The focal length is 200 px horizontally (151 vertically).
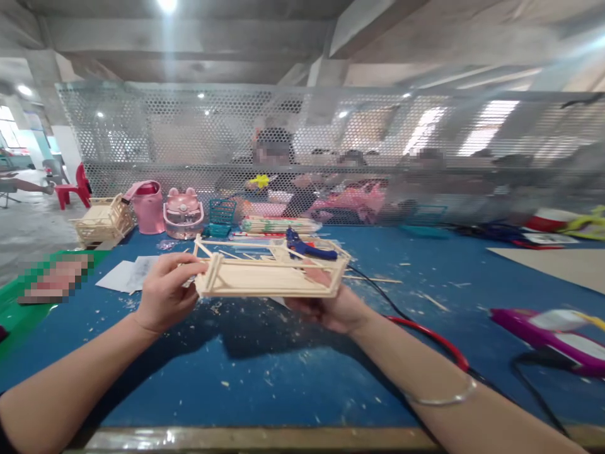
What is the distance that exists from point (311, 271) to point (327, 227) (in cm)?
52.8

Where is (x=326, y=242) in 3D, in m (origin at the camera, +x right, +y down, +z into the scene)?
(0.053, 0.054, 0.600)

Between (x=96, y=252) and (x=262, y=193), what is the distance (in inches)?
30.45

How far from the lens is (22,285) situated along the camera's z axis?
19.8 centimetres

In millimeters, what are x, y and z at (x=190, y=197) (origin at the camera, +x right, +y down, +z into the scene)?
(-293, -110, 488)

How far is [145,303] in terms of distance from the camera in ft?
0.57

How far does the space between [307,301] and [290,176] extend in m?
0.86

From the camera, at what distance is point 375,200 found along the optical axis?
0.89m

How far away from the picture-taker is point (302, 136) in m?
4.17

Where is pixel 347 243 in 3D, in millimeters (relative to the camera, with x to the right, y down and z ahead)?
(115, 63, 693)

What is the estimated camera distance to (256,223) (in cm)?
61.8

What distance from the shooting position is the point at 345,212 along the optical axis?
2.696 feet

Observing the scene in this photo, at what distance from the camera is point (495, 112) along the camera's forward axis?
6.01 m

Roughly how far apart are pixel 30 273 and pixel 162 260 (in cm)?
33.3

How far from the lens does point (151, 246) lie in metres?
0.43

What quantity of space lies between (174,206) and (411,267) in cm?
60.6

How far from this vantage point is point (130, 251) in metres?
0.39
